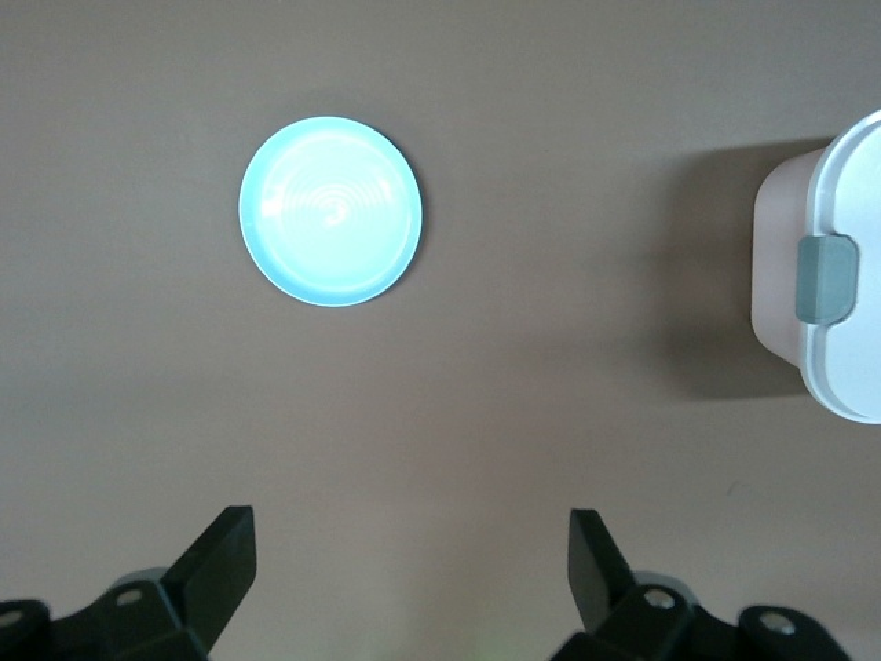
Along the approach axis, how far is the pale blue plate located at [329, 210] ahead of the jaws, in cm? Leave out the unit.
39.1
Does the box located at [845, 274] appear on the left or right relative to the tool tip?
right
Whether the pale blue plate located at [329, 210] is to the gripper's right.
no
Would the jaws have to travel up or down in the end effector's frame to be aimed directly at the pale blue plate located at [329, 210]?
up
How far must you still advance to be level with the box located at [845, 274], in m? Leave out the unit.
0.230
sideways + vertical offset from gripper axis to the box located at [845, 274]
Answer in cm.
30.2 right, 8.7 up
